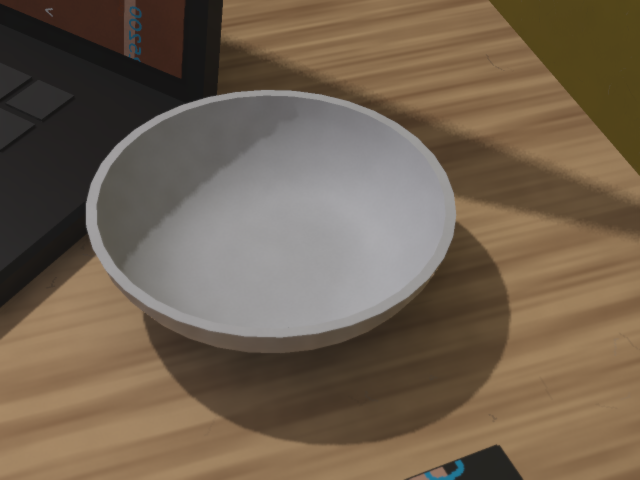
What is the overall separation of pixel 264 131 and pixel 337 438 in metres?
0.111

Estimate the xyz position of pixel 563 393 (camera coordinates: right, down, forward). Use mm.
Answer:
(67, 42, 310)

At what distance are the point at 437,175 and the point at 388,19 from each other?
131 mm

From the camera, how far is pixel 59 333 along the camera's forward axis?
320mm

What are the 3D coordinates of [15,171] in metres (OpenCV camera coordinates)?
(-0.095, -0.021, 0.352)

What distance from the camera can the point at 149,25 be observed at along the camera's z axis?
0.372m

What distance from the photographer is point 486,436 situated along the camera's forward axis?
0.298 metres

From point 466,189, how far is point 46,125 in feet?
0.457

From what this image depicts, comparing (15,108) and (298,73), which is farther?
(298,73)

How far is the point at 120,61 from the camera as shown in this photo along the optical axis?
38.8 cm

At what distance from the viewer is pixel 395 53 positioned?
0.426 meters

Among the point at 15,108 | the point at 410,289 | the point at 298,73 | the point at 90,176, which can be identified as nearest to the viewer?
the point at 410,289

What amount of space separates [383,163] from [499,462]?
121 mm

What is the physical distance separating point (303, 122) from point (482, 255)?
7.1cm

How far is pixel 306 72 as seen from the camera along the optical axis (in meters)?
0.416

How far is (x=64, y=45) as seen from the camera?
39.9 centimetres

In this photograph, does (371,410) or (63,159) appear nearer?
(371,410)

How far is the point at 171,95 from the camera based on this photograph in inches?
15.04

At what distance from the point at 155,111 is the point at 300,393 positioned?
0.394 feet

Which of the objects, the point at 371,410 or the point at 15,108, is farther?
the point at 15,108

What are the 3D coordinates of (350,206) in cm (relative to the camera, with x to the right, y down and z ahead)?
(1.0, -1.1, 35.3)

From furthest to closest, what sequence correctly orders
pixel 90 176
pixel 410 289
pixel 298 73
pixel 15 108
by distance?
pixel 298 73 > pixel 15 108 > pixel 90 176 > pixel 410 289

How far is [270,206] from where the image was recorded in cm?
35.6
